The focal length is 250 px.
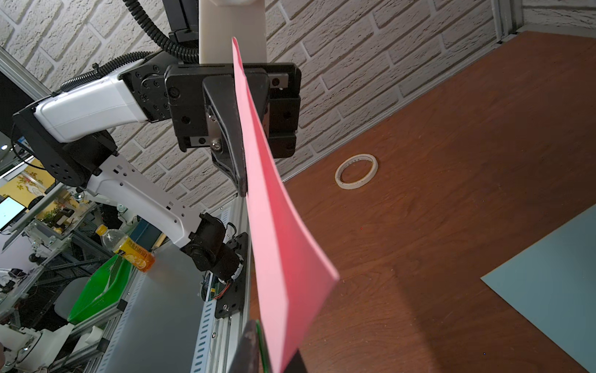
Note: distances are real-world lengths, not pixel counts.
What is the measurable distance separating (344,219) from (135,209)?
0.39 m

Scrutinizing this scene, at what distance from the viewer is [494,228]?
342mm

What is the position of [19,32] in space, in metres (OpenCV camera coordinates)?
(-0.659, -0.341, 0.514)

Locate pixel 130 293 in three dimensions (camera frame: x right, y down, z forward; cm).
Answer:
(-55.5, 33.0, 74.9)

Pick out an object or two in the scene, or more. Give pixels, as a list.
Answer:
- green paperclip (261, 343)

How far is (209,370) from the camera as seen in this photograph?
1.334 ft

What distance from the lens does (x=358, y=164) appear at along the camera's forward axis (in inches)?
22.45

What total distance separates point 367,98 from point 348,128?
0.09m

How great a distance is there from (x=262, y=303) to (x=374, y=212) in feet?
1.33

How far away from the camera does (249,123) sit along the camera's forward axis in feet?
0.34

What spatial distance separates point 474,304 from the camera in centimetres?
29.9

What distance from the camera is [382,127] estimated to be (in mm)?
610

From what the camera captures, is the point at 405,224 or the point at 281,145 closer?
the point at 281,145

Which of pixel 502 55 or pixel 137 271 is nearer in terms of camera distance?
pixel 502 55

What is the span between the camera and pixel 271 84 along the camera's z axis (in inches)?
7.74

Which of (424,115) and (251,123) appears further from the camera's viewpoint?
(424,115)

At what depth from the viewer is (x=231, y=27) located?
0.17 m

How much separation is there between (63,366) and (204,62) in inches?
36.90
